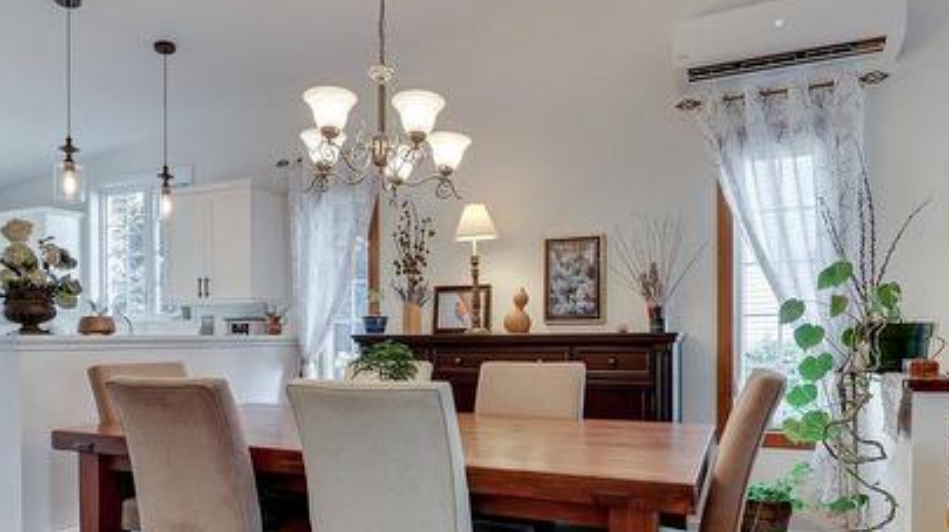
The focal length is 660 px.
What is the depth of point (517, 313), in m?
3.904
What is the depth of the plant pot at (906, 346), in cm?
261.5
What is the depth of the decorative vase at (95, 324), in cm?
363.1
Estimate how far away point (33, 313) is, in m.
3.296
